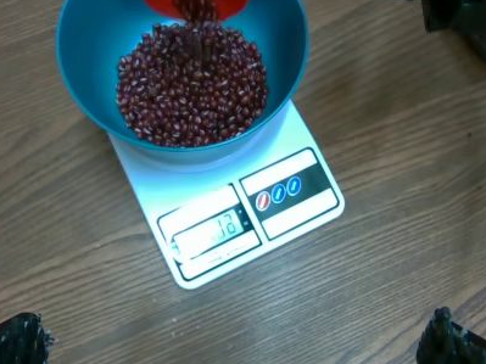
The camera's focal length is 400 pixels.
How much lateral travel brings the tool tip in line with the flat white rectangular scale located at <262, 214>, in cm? Should be 1.9 cm right.
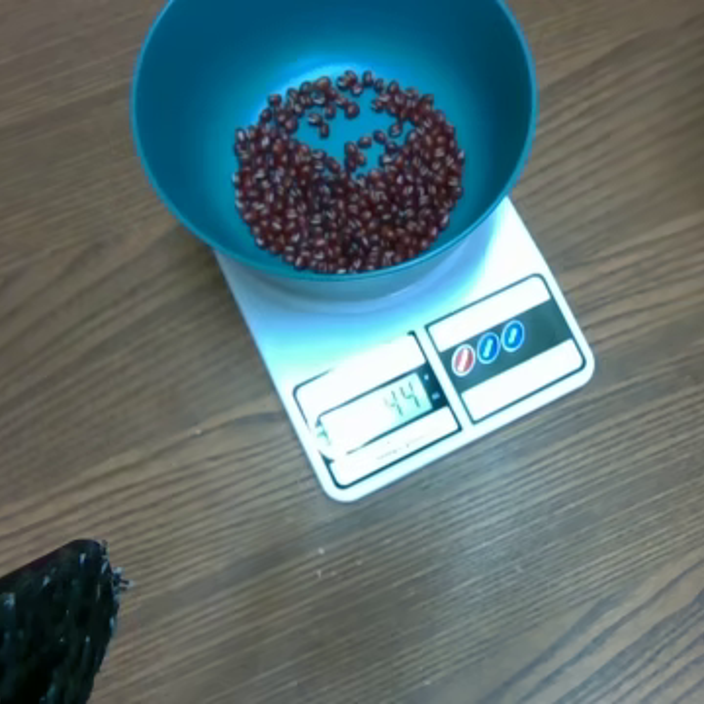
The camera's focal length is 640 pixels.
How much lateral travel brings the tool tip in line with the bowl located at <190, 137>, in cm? Should be 10.8 cm left.
